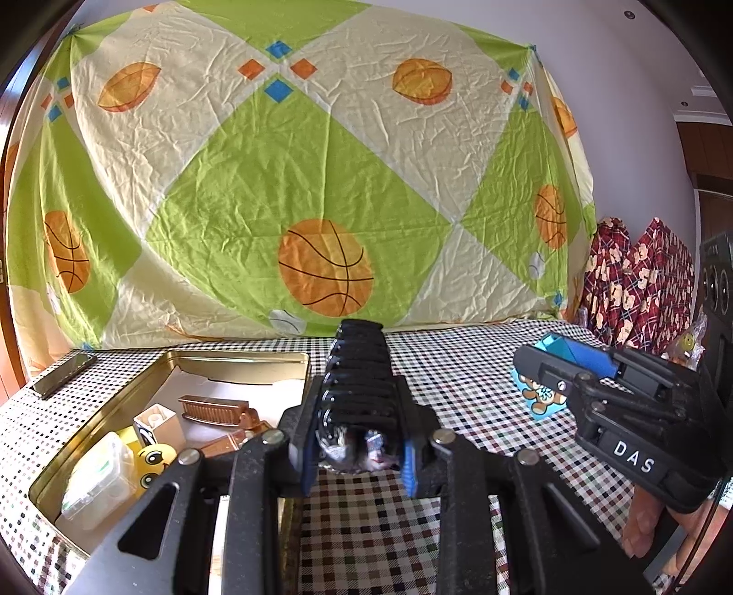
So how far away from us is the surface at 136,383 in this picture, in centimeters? 23 cm, roughly.
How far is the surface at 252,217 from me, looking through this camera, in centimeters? I'd say 39 cm.
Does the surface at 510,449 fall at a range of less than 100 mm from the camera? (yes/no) no
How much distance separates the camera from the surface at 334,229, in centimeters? It's 42 cm away.
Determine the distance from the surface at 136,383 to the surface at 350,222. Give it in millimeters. It comes to 376 mm.
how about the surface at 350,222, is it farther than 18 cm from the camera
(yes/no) yes
